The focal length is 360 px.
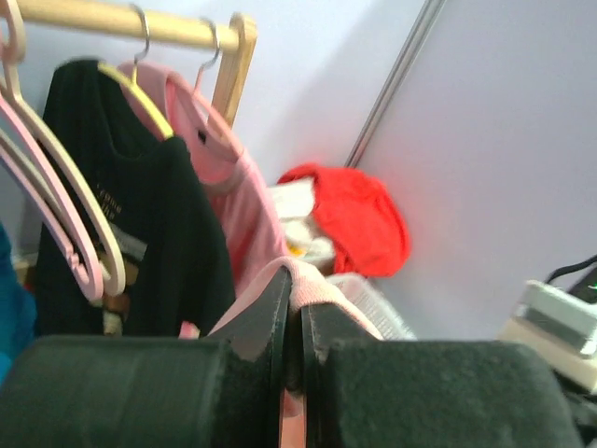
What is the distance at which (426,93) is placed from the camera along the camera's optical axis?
36.24 inches

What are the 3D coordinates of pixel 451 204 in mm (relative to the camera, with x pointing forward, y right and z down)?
(898, 377, -61)

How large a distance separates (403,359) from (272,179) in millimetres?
1009

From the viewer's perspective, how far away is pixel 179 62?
681 mm

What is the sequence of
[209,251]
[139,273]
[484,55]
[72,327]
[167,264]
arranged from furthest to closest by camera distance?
[484,55] → [72,327] → [139,273] → [167,264] → [209,251]

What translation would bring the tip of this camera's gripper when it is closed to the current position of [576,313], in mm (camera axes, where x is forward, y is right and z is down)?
(50, 158, 28)

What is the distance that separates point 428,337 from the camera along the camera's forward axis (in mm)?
988

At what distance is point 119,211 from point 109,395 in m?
0.515

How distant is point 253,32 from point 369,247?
63.3cm

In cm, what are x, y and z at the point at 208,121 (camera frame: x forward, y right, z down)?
(45.4, -11.6, -13.5)

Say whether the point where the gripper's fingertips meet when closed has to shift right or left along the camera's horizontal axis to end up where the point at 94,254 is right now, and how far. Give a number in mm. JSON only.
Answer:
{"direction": "left", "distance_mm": 173}

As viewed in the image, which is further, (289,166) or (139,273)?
(289,166)

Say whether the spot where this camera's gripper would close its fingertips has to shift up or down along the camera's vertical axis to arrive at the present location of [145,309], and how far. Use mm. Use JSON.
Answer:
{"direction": "down", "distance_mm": 88}

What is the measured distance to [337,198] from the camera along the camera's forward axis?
985 mm

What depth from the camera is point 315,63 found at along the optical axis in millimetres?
827

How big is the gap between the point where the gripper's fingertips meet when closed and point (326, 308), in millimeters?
52

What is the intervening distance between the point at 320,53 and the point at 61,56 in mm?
506

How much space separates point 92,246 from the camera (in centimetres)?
31.0

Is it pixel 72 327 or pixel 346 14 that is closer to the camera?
pixel 72 327

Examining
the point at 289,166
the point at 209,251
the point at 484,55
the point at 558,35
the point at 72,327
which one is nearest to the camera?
the point at 209,251

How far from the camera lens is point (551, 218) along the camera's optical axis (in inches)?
28.65

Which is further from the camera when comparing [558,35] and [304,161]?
[304,161]

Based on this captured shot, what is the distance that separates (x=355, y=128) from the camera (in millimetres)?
1043

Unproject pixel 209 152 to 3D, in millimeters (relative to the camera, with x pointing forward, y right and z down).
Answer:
(473, -119, -100)

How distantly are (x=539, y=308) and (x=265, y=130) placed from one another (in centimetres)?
77.6

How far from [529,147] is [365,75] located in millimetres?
420

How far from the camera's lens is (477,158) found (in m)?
0.836
